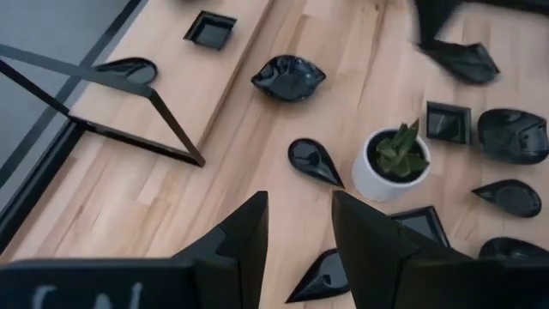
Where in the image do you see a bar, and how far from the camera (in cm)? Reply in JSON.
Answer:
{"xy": [119, 82], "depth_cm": 23.3}

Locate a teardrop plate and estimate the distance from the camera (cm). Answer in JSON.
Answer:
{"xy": [316, 161], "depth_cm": 37.7}

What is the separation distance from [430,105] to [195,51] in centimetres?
35.9

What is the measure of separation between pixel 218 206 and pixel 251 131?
0.12 metres

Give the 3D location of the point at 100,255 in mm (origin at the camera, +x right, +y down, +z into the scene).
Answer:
(-226, 126, 353)

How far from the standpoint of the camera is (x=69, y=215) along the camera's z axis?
0.37 meters

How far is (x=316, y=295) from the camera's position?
1.026 feet

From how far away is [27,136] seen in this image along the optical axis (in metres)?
1.38

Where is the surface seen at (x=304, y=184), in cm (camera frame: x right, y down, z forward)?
(3.7, 3.8, 38.0)

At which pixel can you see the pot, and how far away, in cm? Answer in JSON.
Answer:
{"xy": [390, 163], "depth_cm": 30.5}

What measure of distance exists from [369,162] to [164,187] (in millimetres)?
273

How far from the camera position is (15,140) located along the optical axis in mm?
1369

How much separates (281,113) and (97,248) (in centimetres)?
31.0

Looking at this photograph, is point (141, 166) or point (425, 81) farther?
point (425, 81)

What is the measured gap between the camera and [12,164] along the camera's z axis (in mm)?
1317

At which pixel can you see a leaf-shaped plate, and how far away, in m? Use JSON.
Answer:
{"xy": [289, 78], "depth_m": 0.415}

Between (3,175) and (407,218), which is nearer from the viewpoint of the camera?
(407,218)

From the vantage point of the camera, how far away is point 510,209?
346 mm

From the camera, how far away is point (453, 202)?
0.36m

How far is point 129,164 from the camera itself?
40.0cm

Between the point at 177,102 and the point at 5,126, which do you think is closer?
the point at 177,102
